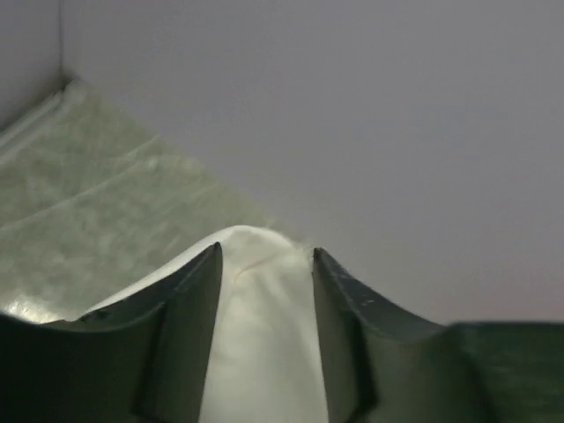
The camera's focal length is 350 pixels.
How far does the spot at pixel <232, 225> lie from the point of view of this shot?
586 millimetres
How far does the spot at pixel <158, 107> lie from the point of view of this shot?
511 millimetres
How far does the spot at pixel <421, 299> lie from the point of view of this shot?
617 millimetres
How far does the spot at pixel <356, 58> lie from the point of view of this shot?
351 millimetres
